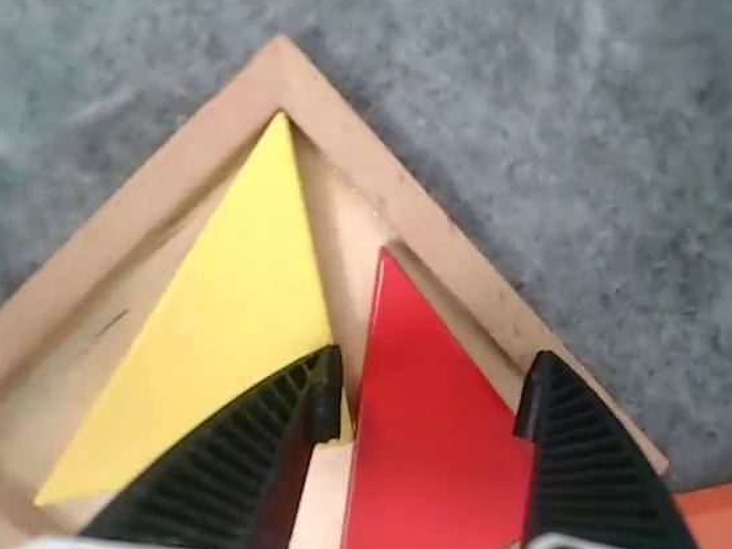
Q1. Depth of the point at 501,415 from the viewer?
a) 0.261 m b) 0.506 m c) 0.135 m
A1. c

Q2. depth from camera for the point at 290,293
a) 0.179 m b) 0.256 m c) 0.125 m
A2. c

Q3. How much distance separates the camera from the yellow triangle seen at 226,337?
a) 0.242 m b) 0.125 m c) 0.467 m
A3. b

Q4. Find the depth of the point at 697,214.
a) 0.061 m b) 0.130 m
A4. b

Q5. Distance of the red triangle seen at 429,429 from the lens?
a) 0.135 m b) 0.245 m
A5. a

